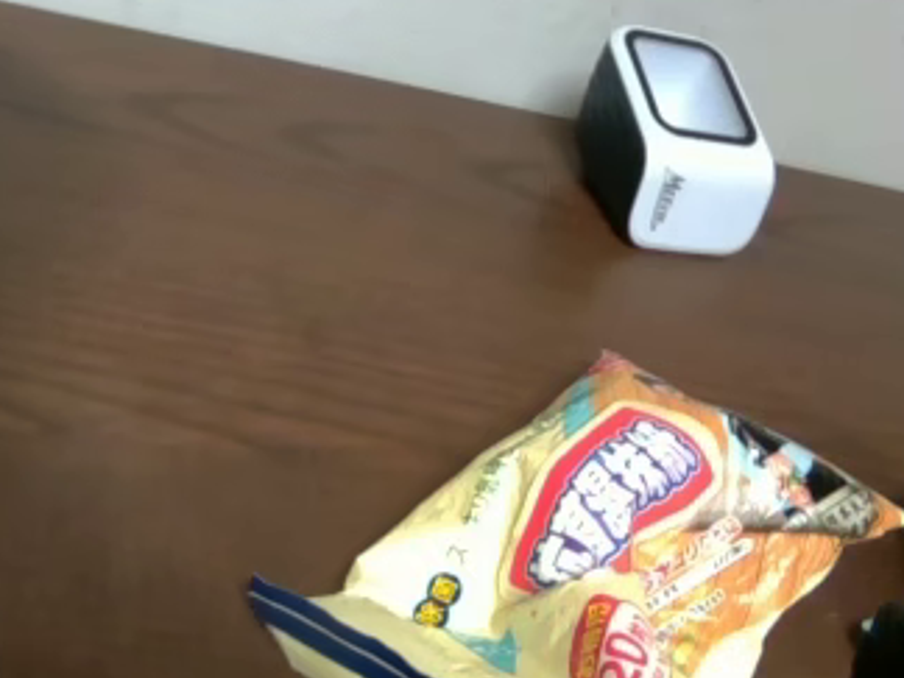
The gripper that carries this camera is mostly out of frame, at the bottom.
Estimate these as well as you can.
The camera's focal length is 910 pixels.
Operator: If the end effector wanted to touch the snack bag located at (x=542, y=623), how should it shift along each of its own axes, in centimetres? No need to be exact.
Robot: 4 centimetres to the right, 11 centimetres down, 12 centimetres forward.
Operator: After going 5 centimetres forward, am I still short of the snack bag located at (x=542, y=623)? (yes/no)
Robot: Yes.
